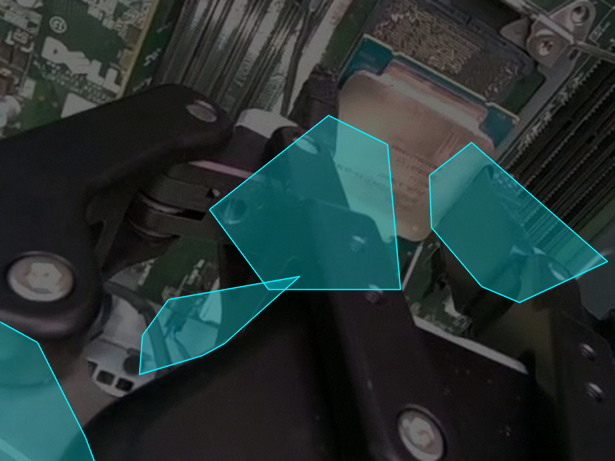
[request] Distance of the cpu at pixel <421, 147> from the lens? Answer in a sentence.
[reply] It's about 0.143 meters away.
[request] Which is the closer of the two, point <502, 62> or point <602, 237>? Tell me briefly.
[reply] point <502, 62>
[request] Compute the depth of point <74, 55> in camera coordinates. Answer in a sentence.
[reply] Its depth is about 0.195 meters.
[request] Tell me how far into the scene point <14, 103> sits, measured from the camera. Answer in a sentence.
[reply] I'd say 0.209 meters.
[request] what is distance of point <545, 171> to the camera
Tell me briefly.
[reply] Somewhere near 0.196 meters.
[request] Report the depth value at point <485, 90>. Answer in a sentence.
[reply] Point <485, 90> sits about 0.180 meters away.
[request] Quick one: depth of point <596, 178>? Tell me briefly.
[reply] Approximately 0.194 meters.
